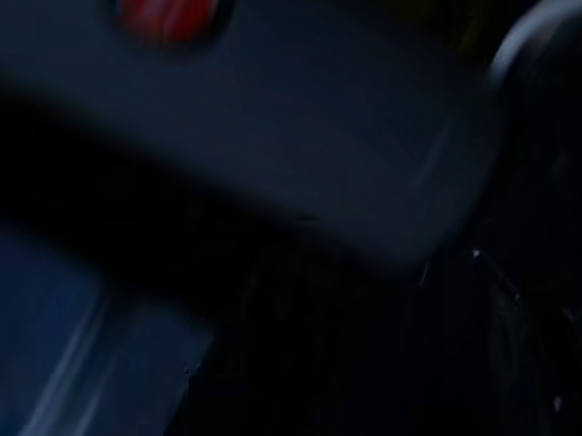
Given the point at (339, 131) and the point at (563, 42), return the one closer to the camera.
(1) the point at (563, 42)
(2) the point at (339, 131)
2
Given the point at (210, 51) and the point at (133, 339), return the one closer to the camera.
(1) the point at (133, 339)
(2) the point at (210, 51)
2
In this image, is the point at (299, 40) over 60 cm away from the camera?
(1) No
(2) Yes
1
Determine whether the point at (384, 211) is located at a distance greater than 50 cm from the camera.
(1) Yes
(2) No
2
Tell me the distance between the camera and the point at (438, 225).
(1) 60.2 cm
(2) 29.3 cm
2
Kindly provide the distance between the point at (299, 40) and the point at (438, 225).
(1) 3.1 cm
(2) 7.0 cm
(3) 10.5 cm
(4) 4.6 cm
3
